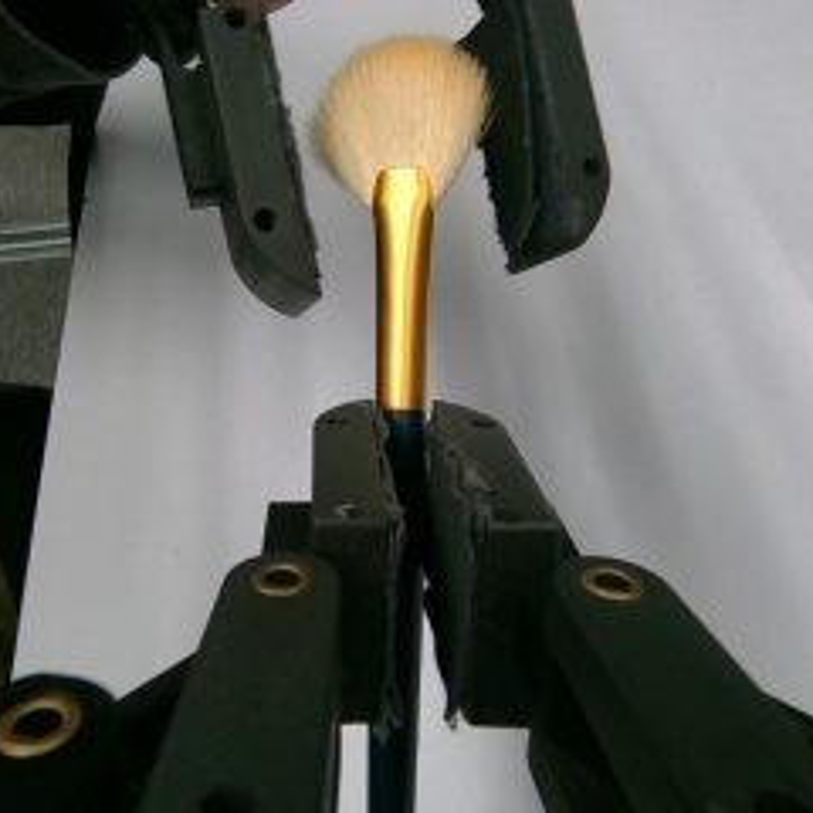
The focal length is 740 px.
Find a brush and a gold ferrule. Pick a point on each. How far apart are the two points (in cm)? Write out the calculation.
Brush: pixel (401, 116), depth ≈ 9.3 cm
Gold ferrule: pixel (401, 188), depth ≈ 9.2 cm
Gap across the image ≈ 0.9 cm
Depth gap = 9.3 - 9.2 = 0.1 cm
Straight-line distance = √(gap across the image² + depth gap²) = √(0.9² + 0.1²) = 0.9 cm
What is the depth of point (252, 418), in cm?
24.1
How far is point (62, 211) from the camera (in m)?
1.215
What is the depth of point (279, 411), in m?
0.241
